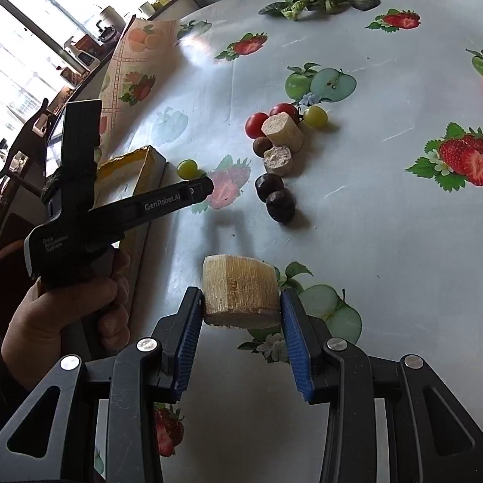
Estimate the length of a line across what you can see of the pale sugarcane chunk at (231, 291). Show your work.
Actual size ≈ 3.4 cm
Edge pixels: (203, 291), (278, 291)
Size in pixels = 278 - 203 = 75 px
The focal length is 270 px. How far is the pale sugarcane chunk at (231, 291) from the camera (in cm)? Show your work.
Depth = focal length * actual size / size in pixels = 270 * 3.4 / 75 = 12.2 cm
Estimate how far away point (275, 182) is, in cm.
23.4
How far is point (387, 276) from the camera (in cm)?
16.1
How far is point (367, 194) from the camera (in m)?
0.198
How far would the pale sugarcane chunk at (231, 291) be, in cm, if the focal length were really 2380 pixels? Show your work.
Depth = focal length * actual size / size in pixels = 2380 * 3.4 / 75 = 107.9 cm
